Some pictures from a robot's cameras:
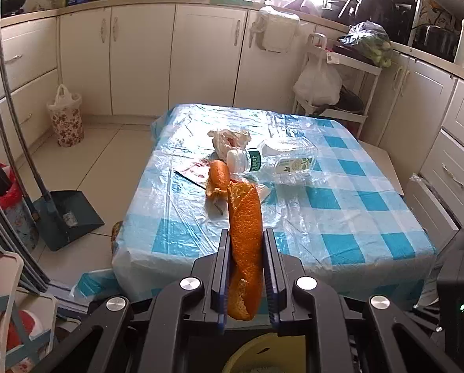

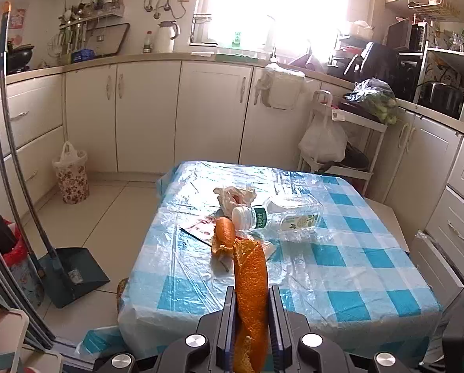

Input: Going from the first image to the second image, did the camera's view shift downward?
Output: No
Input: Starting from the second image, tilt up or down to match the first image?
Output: Down
